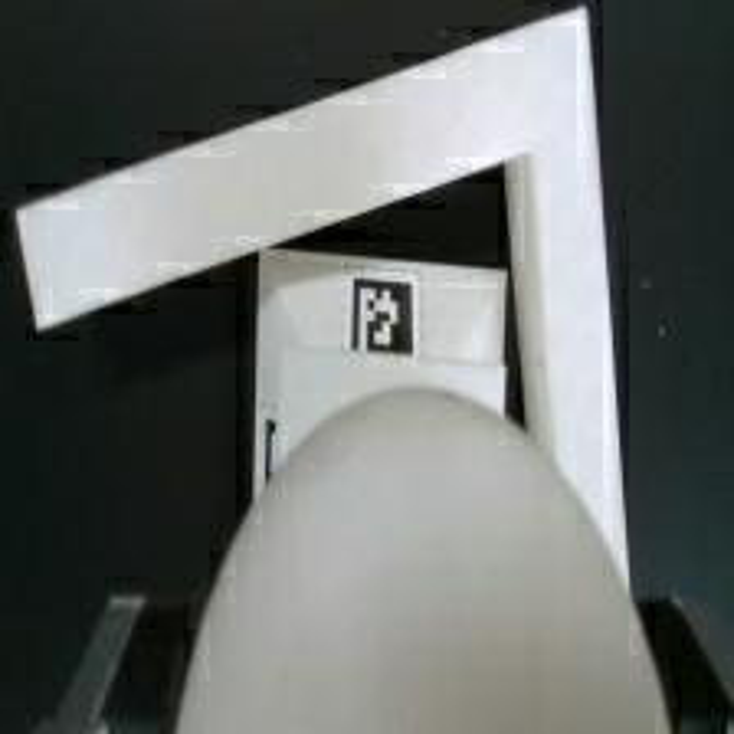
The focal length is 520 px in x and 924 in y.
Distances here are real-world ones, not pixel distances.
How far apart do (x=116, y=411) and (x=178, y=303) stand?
33 mm

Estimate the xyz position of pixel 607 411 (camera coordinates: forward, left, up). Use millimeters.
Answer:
(163, -74, -9)

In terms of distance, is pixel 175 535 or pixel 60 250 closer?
pixel 60 250

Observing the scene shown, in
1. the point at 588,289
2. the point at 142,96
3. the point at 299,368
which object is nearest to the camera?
the point at 299,368

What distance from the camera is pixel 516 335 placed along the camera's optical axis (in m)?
0.187

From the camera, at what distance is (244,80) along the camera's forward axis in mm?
183

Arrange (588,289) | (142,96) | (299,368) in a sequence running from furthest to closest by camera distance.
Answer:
(142,96)
(588,289)
(299,368)

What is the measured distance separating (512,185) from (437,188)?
26 millimetres

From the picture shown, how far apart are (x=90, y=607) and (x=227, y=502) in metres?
0.058

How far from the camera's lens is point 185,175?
0.156m

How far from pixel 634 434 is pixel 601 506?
0.142 feet

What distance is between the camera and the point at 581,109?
0.517ft

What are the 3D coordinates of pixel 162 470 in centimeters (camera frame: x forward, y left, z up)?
(19.5, 7.9, -2.3)

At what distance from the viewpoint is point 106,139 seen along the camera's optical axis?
18.4 centimetres

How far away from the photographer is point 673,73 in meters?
0.186

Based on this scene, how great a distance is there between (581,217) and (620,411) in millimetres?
60

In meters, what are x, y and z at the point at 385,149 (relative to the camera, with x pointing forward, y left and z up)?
(0.158, -0.004, 0.037)

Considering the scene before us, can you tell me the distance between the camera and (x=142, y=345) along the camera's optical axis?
19.0 centimetres

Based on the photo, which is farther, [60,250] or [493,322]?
[493,322]

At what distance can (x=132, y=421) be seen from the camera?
0.633 feet

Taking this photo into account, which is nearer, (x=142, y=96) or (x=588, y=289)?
(x=588, y=289)

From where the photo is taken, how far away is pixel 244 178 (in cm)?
15.7

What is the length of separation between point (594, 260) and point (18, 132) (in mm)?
197
